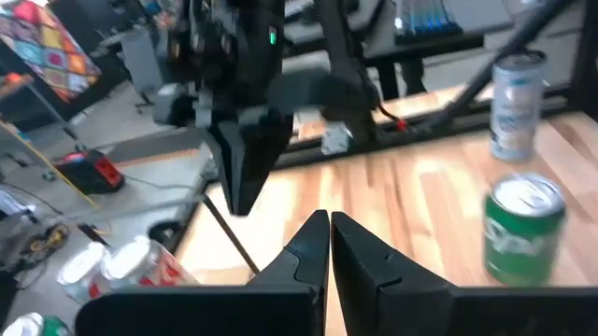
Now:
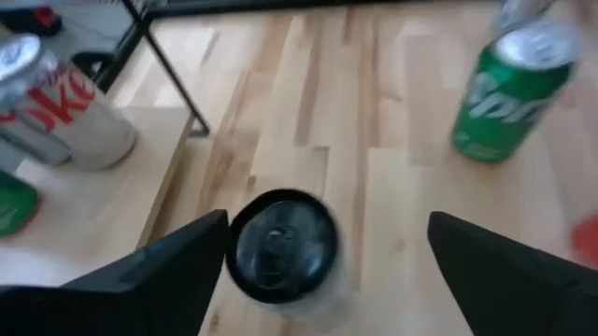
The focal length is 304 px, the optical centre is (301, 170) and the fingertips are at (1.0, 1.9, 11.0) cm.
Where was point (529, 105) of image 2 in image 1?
[540, 241]
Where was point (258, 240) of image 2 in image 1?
out of view
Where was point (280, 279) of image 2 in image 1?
out of view
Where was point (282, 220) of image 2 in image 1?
out of view
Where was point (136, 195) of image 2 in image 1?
out of view
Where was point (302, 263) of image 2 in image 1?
out of view
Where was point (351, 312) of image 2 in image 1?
out of view
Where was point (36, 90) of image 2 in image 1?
[145, 278]
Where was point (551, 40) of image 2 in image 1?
[539, 189]
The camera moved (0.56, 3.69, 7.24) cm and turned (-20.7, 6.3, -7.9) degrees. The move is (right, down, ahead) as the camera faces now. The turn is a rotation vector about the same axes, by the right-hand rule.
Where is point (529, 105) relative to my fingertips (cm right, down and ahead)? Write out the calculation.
Match in image 1: (540, 241)
Lens distortion: small
With the camera's turn undone = (540, 241) rotated by (20.7, -6.3, 7.9) degrees = (480, 156)
Parallax in y = 156 - 105 = 51 px
Pixels from centre = 156 - 170 = -14 px
Depth = (focal length * move down - pixels from centre * move ahead) / parallax = (304 * 3.69 - (-14) * 7.24) / 51 = (1121.76 - (-101.36)) / 51 = 1223.12 / 51 = 24.0 cm
Right of the camera ~ 18.3 cm
Down from the camera ~ -5.3 cm
From the fingertips = (right, down, depth) - fingertips = (18.3, -5.3, 24.0) - (1.0, 1.9, 11.0) = (17.3, -7.2, 13.0) cm
Between the fingers? no
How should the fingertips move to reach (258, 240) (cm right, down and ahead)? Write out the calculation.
Match in image 1: out of view, so can't triangulate
Depth by eye ~ 14.1 cm
Right of the camera = (x - centre x) * depth / focal length = (258 - 301) * 14.1 / 304 = -2.0 cm
Down from the camera = (y - centre y) * depth / focal length = (240 - 170) * 14.1 / 304 = 3.2 cm
From the fingertips = (right, down, depth) - fingertips = (-2.0, 3.2, 14.1) - (1.0, 1.9, 11.0) = (-3.0, 1.3, 3.1) cm
Between the fingers? no
